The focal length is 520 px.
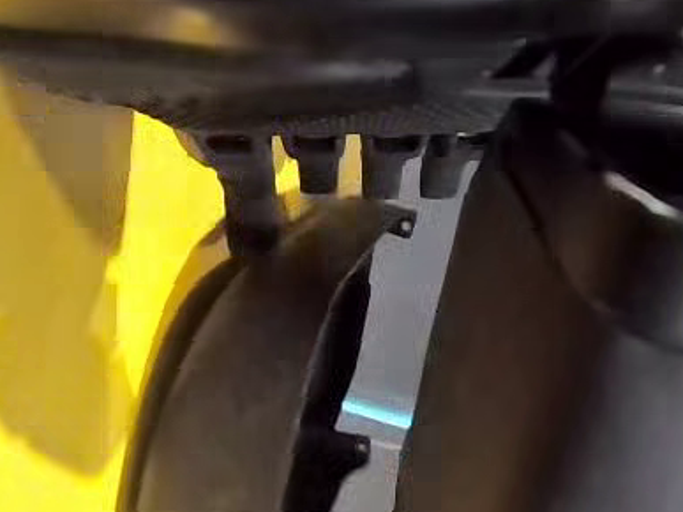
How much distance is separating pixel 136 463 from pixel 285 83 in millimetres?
119

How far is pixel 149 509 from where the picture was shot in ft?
0.43

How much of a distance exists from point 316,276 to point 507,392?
7.4 centimetres

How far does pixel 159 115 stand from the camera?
0.242 ft

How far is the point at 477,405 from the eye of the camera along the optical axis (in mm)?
69

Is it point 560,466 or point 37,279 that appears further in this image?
point 37,279

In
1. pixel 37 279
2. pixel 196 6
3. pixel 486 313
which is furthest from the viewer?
pixel 37 279

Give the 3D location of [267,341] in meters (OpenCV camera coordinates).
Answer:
(-0.017, 0.020, 0.126)

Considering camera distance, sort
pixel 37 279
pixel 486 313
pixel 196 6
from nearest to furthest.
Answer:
pixel 196 6 < pixel 486 313 < pixel 37 279

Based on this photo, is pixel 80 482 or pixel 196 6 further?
pixel 80 482

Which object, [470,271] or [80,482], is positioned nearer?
[470,271]

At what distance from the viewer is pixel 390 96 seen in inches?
2.41

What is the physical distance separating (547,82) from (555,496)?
0.152 ft

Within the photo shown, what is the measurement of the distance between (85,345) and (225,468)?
0.04 meters

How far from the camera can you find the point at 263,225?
13.6 centimetres

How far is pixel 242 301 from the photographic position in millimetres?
131

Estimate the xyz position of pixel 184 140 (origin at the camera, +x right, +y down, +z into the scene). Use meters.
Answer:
(-0.030, -0.023, 0.102)

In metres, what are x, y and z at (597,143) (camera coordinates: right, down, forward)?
(0.028, -0.012, 0.056)

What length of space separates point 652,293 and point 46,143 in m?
0.09

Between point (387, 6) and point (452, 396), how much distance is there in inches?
2.07

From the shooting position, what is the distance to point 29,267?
0.310ft

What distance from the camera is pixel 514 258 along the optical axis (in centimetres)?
6.3

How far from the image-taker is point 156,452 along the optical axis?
0.429 feet
